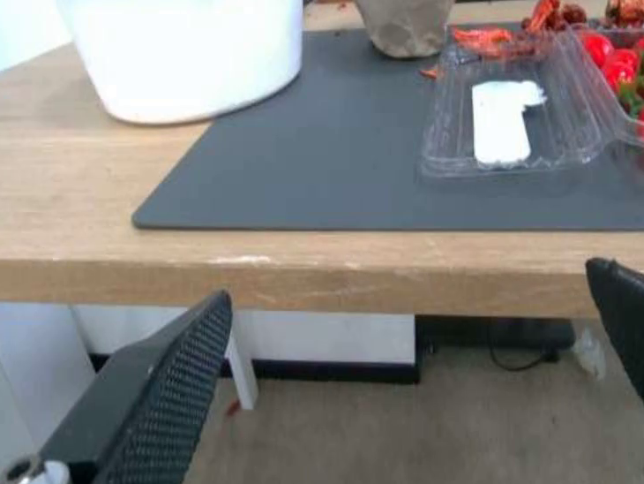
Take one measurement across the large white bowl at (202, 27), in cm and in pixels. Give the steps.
Real size: about 18.6 cm
Opposite edges: (75, 44), (303, 15)
Size in pixels = sqrt((303 - 75)^2 + (44 - 15)^2) = 230 px
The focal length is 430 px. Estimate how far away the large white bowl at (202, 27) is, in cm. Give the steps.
Depth = focal length * real size / size in pixels = 430 * 18.6 / 230 = 34.8 cm
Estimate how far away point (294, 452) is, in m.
0.999
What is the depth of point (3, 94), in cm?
45.4
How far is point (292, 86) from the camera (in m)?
0.406
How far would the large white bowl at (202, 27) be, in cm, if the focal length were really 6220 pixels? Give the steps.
Depth = focal length * real size / size in pixels = 6220 * 18.6 / 230 = 503.0 cm
